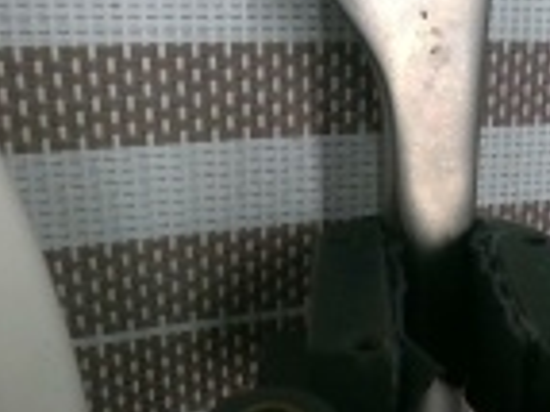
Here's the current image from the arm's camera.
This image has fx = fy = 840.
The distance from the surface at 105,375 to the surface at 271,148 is 34 millimetres.
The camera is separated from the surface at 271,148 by 102 millimetres.
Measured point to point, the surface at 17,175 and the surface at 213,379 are 35 millimetres apart.
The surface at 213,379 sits 108 millimetres from the camera.
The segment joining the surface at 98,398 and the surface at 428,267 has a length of 44 millimetres.
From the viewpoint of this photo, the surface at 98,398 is 103 millimetres away.
